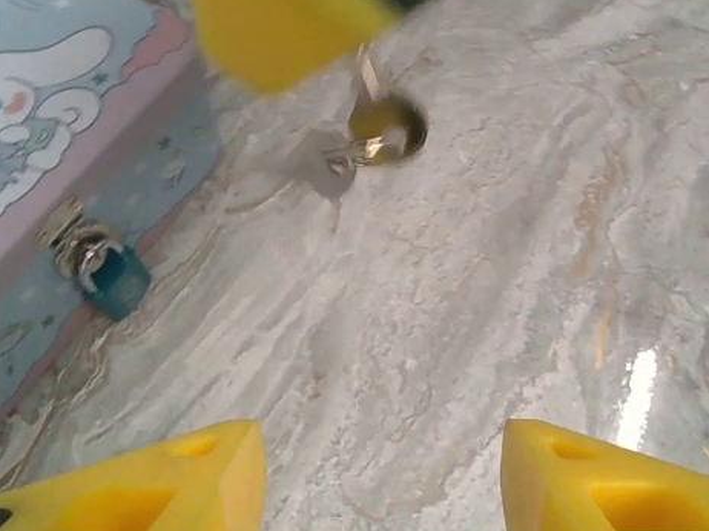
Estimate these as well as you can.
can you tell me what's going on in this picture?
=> a yellow gripper is open over a grey marbled surface, with a pastel cartoon box fastened by a latch and teal lock on the left and a shiny metal object near a blurry yellow shape at the top.
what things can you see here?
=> a pastel box with a cartoon character and a metal latch, a small teal padlock, a shiny metal object, yellow gripper fingers, a blurry yellow thing at the top and a marbled surface.
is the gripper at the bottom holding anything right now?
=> no, nothing
How much is the distance from point x=416, y=474 to the tiny teal padlock located at x=115, y=275? Roughly is fine.
=> About 0.14 meters.
From the camera, how far is point x=444, y=63? Roughly is fine.
=> Estimated at 0.32 meters.
How far does the spot located at x=332, y=164 lie from the point of view of this shot? Roughly is fine.
=> The depth is 0.29 meters.
